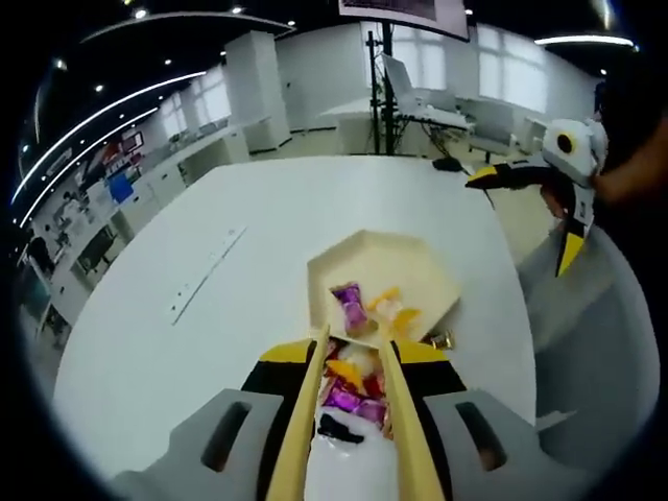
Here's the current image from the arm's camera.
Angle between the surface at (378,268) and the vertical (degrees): 89 deg
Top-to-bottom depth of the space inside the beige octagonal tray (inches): 1 inch
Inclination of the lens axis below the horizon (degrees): 42 deg
